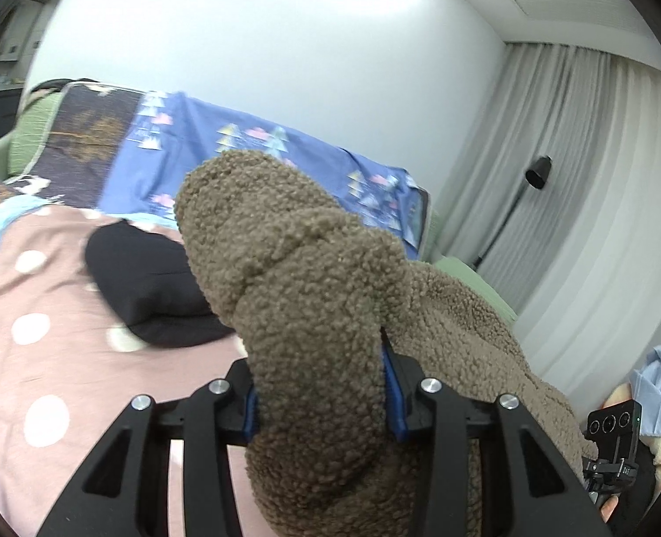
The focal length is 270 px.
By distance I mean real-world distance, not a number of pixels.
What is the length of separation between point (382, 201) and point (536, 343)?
3.572 feet

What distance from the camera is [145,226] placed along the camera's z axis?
59.6 cm

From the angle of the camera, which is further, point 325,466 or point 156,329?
point 156,329

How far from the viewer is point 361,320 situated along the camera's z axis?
85mm

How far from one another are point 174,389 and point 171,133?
0.923 metres

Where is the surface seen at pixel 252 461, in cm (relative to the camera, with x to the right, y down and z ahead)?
(-2.6, 6.5, 7.1)

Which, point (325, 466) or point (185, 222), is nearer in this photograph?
point (325, 466)

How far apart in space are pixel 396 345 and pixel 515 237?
1519 millimetres

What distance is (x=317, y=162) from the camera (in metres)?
1.097

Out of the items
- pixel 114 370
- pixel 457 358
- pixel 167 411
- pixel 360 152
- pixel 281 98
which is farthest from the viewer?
pixel 360 152

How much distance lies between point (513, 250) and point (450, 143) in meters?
0.787

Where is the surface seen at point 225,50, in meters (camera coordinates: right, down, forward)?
(-0.445, -0.937, 0.806)

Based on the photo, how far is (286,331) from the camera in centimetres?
7.7

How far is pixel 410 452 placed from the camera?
2.82 inches

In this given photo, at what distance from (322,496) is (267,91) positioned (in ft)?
4.148

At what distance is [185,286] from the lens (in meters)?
0.337

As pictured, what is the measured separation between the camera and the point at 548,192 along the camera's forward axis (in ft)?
3.467

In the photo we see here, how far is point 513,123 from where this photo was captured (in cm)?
120.4

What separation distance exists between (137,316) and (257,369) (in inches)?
11.36

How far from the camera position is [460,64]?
46.27 inches

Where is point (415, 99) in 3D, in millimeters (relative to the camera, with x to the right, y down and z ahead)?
(482, -946, 1243)

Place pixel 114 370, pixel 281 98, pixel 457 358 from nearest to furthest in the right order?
1. pixel 457 358
2. pixel 114 370
3. pixel 281 98
